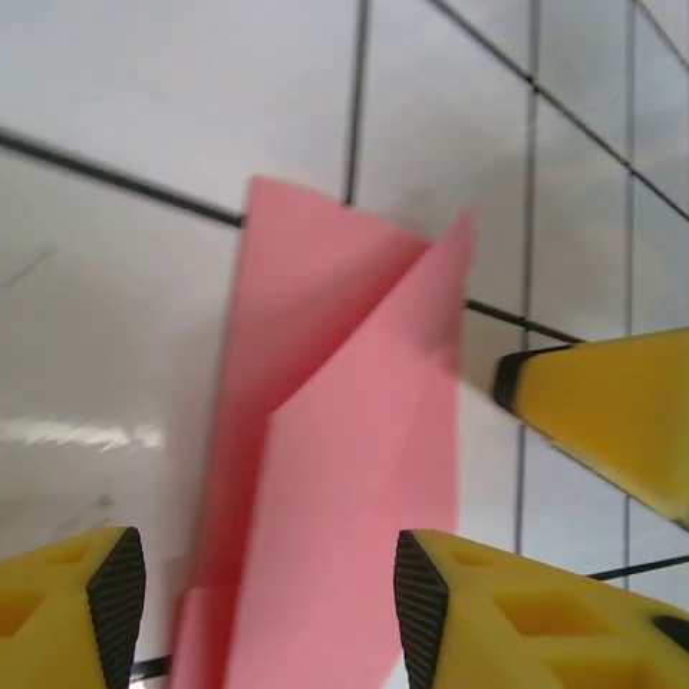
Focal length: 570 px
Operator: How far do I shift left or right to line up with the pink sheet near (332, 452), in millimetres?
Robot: 16 mm right
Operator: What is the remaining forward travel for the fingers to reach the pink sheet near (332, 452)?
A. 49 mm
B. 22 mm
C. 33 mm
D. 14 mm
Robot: A
